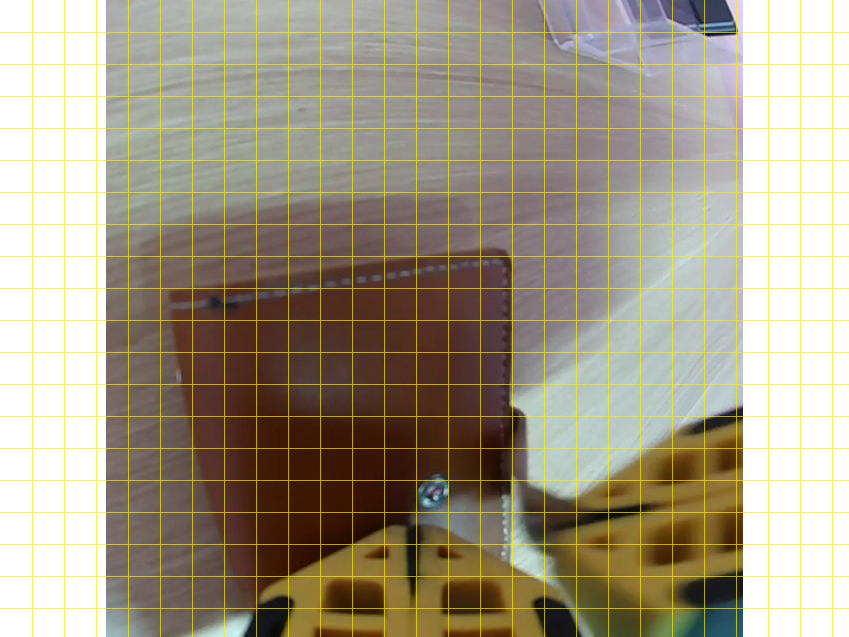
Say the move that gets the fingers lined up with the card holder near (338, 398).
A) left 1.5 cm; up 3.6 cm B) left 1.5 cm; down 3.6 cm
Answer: A
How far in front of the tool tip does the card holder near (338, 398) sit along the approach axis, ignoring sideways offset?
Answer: 0.8 cm
